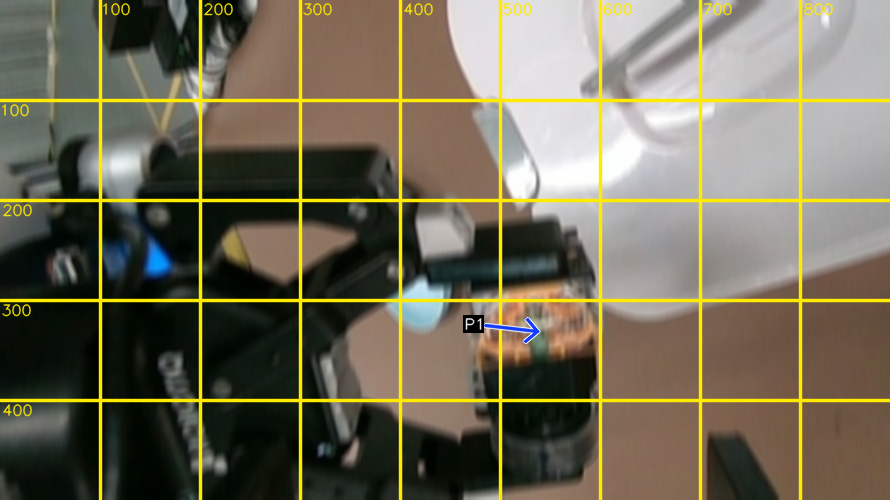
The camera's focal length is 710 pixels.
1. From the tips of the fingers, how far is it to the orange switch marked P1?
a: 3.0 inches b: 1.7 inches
b: 1.7 inches
